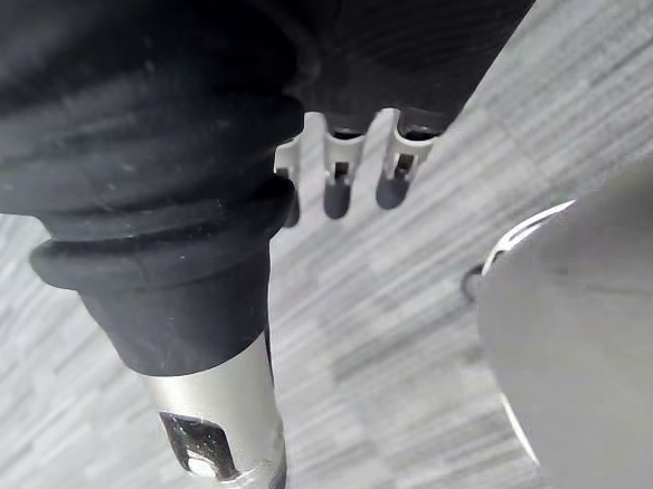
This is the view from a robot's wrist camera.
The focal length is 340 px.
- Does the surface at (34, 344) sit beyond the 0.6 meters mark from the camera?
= yes
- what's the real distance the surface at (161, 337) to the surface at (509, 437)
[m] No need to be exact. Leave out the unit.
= 0.68
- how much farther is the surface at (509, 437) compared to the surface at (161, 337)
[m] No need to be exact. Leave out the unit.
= 0.50
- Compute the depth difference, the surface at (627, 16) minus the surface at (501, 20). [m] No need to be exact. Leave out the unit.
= 0.45
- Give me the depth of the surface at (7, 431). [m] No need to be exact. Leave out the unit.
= 1.08
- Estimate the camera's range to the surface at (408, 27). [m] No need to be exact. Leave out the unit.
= 0.08
